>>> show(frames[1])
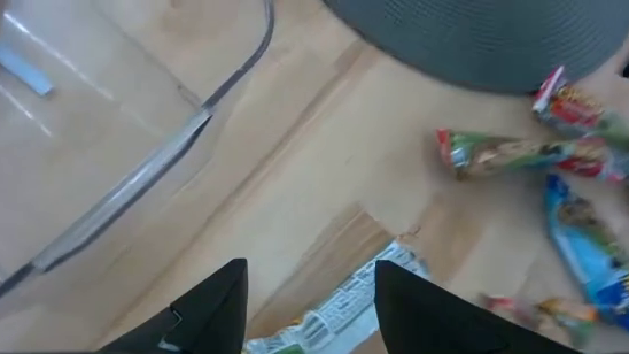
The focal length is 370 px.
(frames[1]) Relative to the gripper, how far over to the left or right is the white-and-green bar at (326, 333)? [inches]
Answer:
right 0.6
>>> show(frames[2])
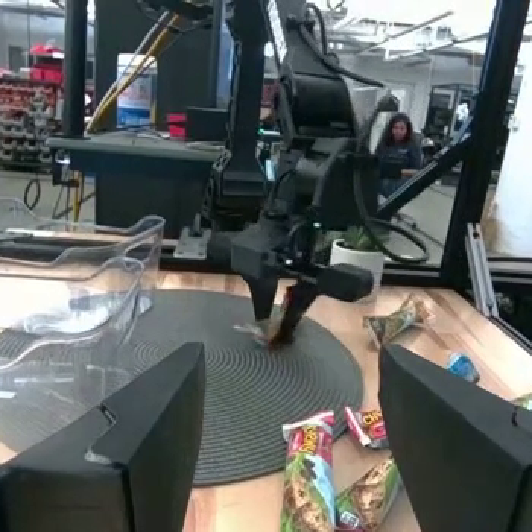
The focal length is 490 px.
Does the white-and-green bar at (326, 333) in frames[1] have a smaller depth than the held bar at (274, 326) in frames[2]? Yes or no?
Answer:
Yes
